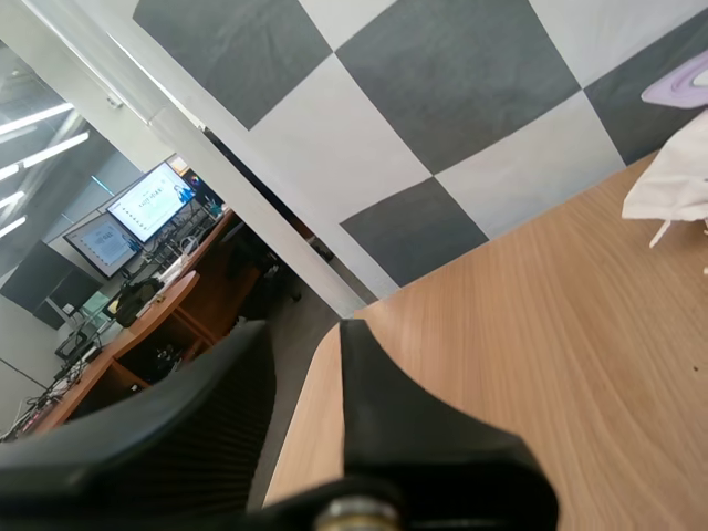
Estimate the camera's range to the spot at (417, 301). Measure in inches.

I'd say 19 inches.

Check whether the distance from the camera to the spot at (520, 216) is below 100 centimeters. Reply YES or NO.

YES

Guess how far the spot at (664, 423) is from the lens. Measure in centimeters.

Roughly 22 centimeters.

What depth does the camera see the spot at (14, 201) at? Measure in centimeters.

It's about 324 centimeters away.

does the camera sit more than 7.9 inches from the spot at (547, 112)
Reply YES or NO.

YES

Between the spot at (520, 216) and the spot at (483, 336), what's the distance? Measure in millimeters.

Roughly 149 millimeters.

